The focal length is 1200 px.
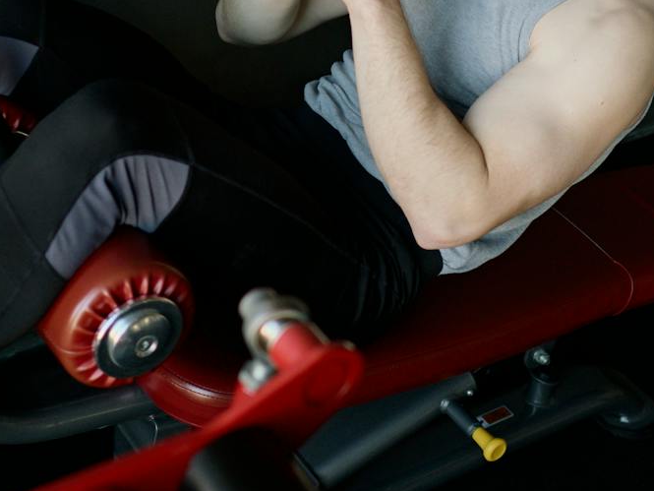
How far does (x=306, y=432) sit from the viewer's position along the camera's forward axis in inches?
26.6

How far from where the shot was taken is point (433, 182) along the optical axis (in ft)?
4.13

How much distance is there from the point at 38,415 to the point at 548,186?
25.1 inches

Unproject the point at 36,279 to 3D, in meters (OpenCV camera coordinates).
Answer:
(-0.27, 0.03, 1.11)

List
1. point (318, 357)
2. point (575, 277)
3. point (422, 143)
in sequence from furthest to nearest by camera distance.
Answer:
point (575, 277) > point (422, 143) > point (318, 357)

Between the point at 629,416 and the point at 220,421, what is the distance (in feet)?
4.52

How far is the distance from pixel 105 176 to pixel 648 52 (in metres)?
0.62

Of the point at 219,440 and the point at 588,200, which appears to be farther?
the point at 588,200

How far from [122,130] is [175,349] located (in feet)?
0.80

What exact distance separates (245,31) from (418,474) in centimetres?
65

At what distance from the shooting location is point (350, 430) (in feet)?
5.36

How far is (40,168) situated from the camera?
1.12 m

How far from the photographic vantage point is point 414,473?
168cm

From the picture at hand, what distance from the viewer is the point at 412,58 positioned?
1.28 m

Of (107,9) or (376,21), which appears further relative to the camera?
(107,9)

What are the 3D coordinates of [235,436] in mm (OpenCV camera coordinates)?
(-47, 97, 629)

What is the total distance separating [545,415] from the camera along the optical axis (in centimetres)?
178

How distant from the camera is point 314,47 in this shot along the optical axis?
6.65 feet

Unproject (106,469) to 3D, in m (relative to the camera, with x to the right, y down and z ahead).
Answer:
(-0.11, 0.11, 0.61)

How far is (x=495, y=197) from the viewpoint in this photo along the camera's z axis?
1.27m

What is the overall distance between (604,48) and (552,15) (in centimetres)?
9

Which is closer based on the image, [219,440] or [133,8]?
[219,440]

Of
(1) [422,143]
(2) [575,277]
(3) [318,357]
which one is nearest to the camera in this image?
(3) [318,357]
